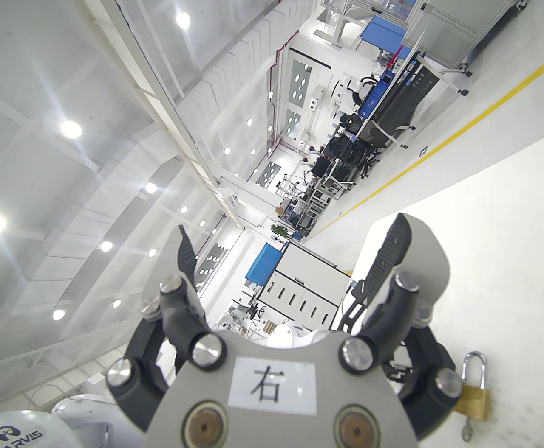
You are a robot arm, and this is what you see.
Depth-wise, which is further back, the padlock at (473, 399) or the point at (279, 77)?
The point at (279, 77).
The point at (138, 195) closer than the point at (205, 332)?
Nope.
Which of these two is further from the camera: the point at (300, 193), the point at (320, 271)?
The point at (300, 193).
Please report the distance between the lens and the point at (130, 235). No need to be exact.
3.7 m.
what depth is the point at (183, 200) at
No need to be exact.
4.8 m.
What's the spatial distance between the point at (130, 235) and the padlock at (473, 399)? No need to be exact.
4.6 m.
